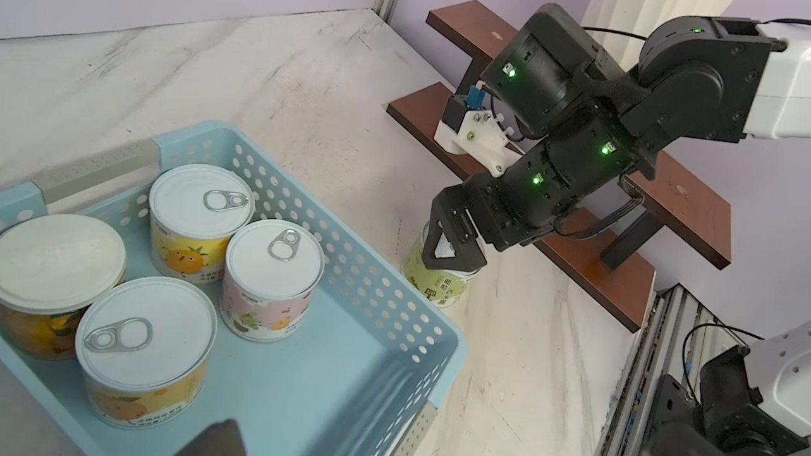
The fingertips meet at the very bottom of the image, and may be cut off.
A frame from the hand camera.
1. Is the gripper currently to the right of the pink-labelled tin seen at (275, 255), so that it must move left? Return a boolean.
True
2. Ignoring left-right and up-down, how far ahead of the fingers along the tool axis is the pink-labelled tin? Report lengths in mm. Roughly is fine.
233 mm.
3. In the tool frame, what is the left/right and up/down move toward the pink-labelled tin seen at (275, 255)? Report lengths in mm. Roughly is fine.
Left: 145 mm, then down: 103 mm.
